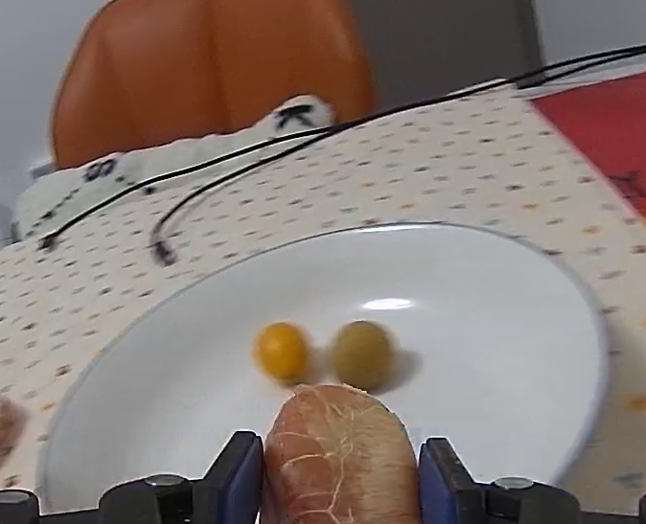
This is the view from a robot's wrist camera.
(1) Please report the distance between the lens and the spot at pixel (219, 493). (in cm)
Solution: Looks like 10.3 cm.
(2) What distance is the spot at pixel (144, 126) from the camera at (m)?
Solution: Its depth is about 0.976 m.
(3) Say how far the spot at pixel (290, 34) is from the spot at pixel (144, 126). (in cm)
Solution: Around 25.4 cm.
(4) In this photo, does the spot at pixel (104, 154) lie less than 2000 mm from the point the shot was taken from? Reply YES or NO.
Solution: YES
